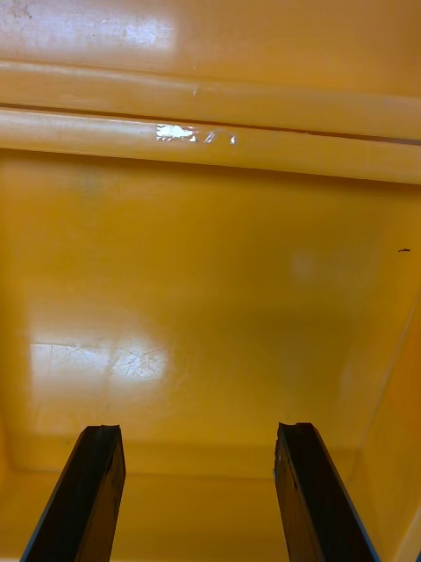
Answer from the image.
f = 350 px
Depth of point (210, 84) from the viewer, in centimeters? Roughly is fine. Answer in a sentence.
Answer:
Relative to the camera, point (210, 84) sits at a depth of 13 cm.
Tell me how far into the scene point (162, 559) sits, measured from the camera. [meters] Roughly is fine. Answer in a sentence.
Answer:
Point (162, 559) has a depth from the camera of 0.26 m.
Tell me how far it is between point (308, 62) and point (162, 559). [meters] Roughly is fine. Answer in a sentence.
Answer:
Taking depth into account, point (308, 62) and point (162, 559) are 0.35 m apart.
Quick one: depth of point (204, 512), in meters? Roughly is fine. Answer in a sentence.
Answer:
From the lens, point (204, 512) is about 0.29 m away.
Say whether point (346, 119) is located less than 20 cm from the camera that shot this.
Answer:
Yes
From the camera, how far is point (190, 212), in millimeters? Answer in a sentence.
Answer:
From the viewpoint of this photo, point (190, 212) is 211 mm away.
